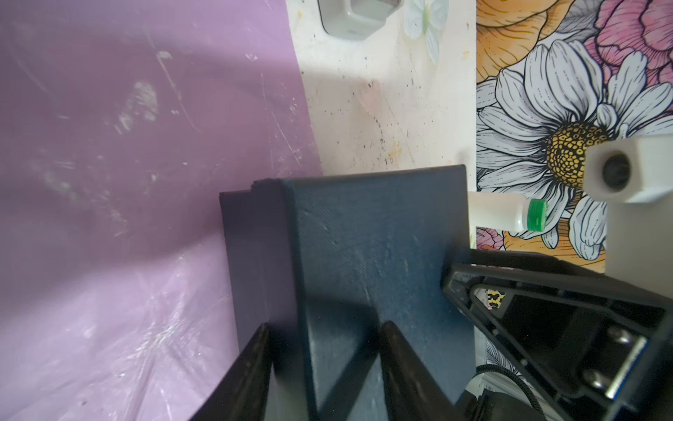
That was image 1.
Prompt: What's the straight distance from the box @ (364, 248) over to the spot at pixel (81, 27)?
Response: 146mm

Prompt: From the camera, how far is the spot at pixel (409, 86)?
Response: 266mm

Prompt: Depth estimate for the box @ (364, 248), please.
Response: 89mm

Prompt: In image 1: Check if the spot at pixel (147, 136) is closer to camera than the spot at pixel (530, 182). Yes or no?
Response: yes

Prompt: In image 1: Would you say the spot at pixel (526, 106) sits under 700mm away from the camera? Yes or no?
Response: yes

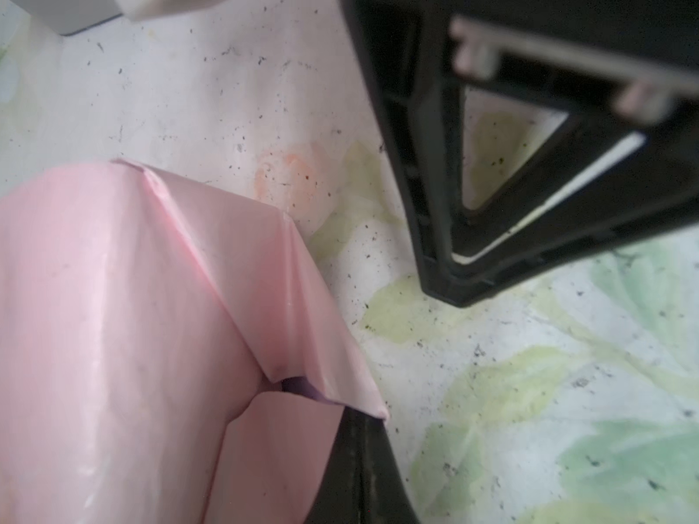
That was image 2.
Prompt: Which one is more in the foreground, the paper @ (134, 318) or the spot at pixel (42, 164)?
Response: the paper @ (134, 318)

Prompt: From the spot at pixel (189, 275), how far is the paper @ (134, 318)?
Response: 17mm

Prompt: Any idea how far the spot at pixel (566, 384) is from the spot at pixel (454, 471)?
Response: 49mm

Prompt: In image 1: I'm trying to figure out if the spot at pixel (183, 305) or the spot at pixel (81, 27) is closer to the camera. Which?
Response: the spot at pixel (81, 27)

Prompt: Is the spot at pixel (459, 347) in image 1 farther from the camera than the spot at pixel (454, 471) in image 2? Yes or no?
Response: yes

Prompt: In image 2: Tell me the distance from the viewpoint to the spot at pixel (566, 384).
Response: 97mm

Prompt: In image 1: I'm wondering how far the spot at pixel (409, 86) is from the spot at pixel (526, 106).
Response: 301mm

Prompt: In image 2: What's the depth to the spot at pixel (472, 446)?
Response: 107mm

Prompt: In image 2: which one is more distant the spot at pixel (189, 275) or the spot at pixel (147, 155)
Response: the spot at pixel (147, 155)

